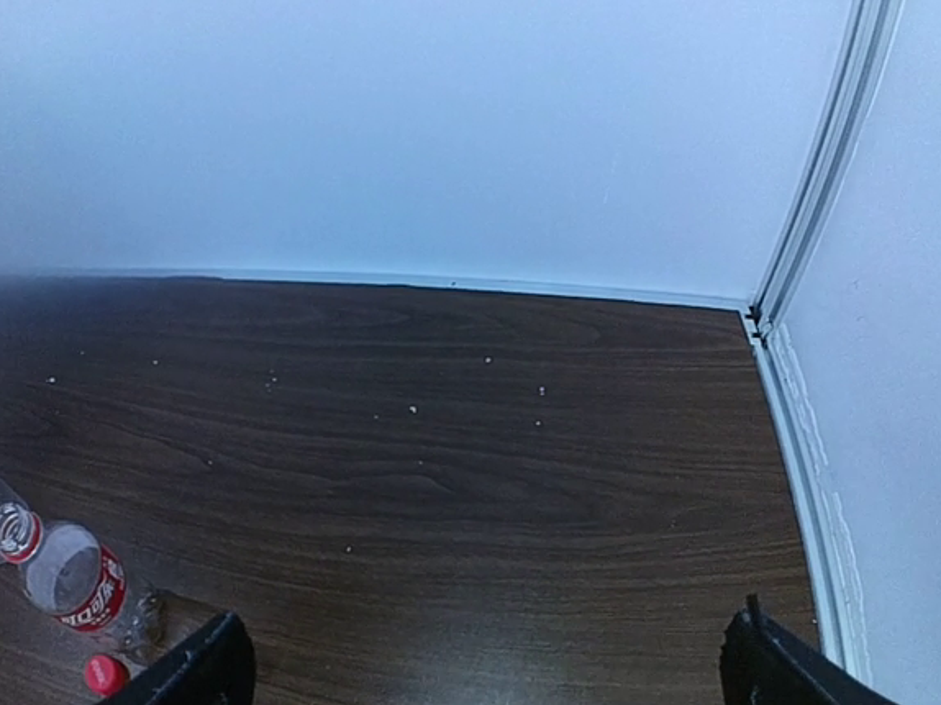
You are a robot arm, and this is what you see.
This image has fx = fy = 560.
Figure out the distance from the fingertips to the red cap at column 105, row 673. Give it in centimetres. 36.9 cm
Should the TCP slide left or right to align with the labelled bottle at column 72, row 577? Left
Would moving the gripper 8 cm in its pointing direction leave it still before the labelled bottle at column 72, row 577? Yes
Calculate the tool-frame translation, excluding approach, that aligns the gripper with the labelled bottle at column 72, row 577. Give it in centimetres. Left 23.6 cm; down 12.6 cm
